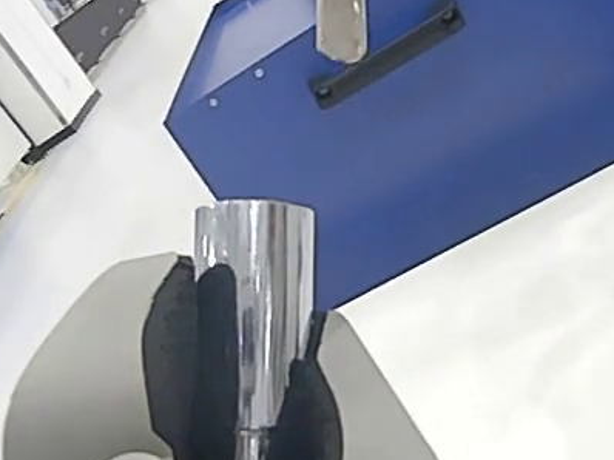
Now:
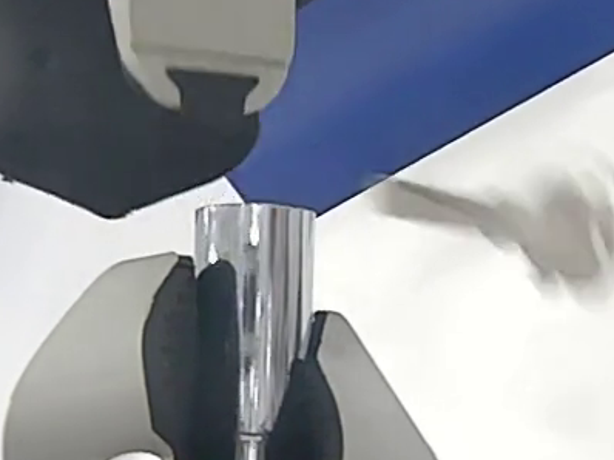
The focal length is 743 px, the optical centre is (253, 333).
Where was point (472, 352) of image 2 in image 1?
[507, 433]
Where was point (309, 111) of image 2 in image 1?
[343, 201]
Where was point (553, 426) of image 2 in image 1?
out of view
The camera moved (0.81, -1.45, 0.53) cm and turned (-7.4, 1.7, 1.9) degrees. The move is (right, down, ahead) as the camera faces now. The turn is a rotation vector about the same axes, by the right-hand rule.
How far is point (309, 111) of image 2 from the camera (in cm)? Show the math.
In image 1: (343, 201)
Lens distortion: small
Corrected for the turn = (343, 201) rotated by (7.4, -1.7, -1.9) degrees = (317, 97)
Disparity in y = 97 − 111 = -14 px
Pixels from centre = 97 − 333 = -236 px
Depth = (focal length × move down − pixels from centre × move ahead) ÷ disparity = (743 × (-1.45) − (-236) × 0.53) ÷ (-14) = (-1077.35 − (-125.08)) ÷ (-14) = -952.27 ÷ (-14) = 68.0 cm
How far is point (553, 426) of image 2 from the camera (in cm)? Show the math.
In image 1: out of view, so can't triangulate
Depth by eye ≈ 39.5 cm
